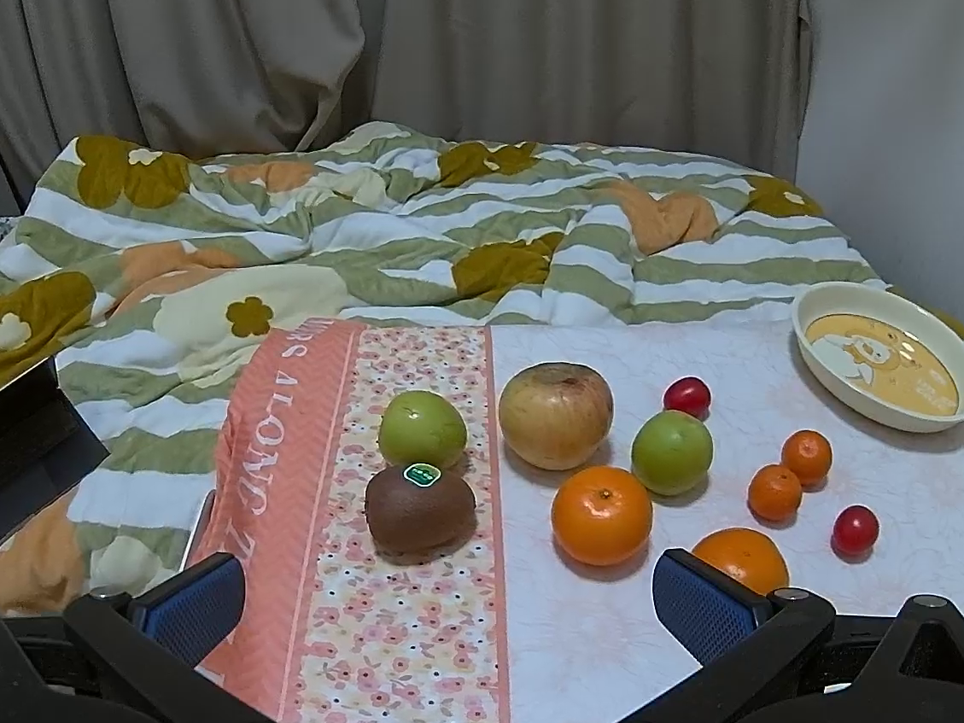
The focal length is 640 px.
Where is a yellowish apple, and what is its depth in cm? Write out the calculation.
Position in the image: (557, 414)
Endpoints: (498, 416), (613, 416)
Size in the image = 613 - 498 = 115 px
True size ≈ 7.2 cm
Distance = focal length * true size / size in the image = 640 * 7.2 / 115 = 40.1 cm
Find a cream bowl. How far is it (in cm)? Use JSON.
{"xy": [885, 370], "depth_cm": 47.4}
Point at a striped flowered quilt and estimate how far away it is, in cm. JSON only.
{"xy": [366, 227], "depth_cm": 103.5}
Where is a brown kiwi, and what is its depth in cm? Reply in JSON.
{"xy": [420, 509], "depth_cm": 35.3}
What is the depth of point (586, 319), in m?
0.81
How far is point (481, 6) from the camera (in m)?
1.29
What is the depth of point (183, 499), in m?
0.65
